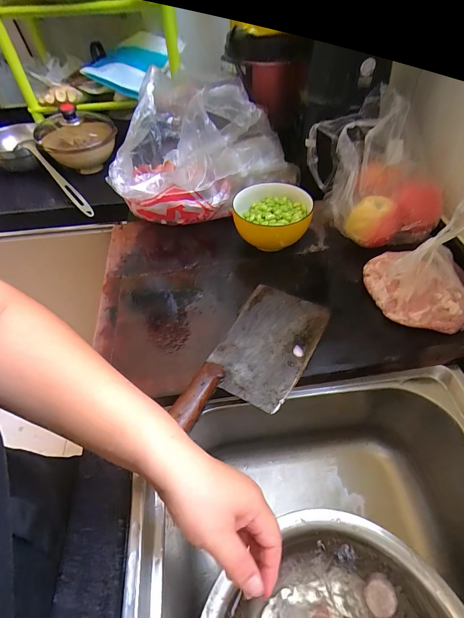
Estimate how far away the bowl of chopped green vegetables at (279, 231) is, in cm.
54.8
